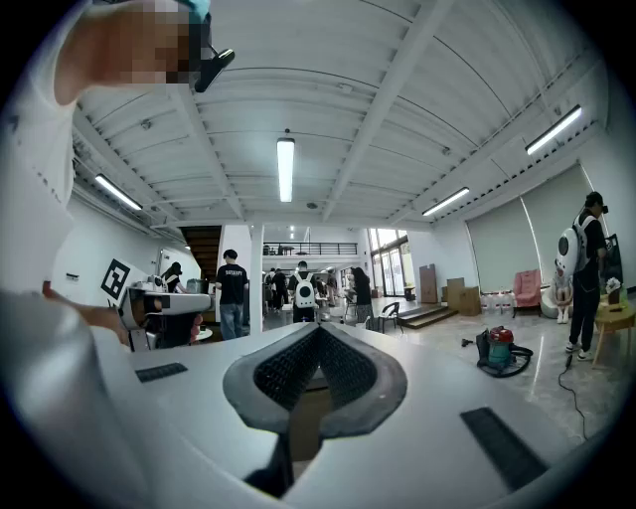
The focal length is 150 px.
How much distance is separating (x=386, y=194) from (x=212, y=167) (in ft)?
10.119

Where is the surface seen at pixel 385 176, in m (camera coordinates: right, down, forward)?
(1.117, -1.267, 2.335)

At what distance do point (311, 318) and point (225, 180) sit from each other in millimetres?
2735

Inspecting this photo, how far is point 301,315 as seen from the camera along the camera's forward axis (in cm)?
242.1

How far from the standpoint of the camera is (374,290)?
17.375 feet

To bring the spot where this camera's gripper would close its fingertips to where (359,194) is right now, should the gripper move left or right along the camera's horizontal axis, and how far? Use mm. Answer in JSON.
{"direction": "right", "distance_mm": 788}

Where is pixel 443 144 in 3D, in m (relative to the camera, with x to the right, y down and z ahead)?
(1.753, -1.496, 1.514)

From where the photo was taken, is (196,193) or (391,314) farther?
(391,314)

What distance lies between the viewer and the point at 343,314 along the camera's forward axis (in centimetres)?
389.4

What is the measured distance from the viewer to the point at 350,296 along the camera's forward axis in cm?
386.8

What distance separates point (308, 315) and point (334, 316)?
1742mm

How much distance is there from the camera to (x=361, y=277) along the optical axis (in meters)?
3.197

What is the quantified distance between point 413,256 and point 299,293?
15.861 ft

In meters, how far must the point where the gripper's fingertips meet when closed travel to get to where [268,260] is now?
4.982

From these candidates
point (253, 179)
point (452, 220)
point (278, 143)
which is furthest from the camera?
point (452, 220)

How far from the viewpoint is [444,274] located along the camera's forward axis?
3951 millimetres

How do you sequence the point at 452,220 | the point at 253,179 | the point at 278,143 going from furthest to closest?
1. the point at 452,220
2. the point at 253,179
3. the point at 278,143

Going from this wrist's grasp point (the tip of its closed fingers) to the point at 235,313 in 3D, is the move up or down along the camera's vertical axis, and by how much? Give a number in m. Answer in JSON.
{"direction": "down", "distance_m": 0.943}

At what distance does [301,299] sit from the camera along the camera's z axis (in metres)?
2.368

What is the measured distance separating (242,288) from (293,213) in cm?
207.7

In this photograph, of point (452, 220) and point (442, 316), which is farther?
point (452, 220)

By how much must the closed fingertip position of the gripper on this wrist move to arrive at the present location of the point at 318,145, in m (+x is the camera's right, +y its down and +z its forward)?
(-0.017, -1.415, 1.634)

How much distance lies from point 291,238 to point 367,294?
3.077m

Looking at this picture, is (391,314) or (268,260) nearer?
(391,314)

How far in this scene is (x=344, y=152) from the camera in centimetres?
186.4

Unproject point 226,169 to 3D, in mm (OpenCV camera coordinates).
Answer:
(-1464, -1250, 1957)

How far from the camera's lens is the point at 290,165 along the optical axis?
1662mm
